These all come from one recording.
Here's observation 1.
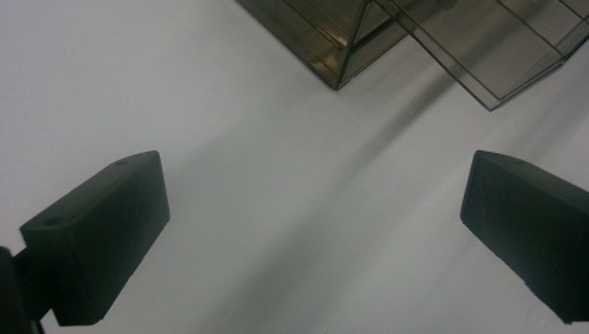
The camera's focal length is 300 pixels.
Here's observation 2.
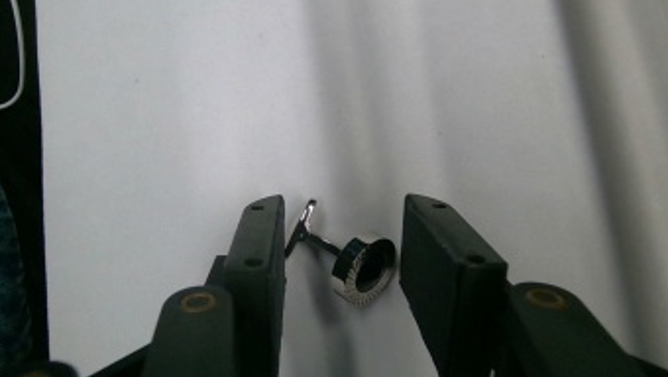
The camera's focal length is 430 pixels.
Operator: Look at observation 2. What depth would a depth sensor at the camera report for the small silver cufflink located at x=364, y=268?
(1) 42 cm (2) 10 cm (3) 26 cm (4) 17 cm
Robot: 2
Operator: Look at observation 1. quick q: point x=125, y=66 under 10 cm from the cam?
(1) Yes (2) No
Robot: 2
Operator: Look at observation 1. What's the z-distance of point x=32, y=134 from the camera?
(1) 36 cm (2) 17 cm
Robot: 2
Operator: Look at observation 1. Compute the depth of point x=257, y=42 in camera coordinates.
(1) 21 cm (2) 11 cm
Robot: 1
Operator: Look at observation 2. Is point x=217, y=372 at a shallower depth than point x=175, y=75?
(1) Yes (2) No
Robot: 1
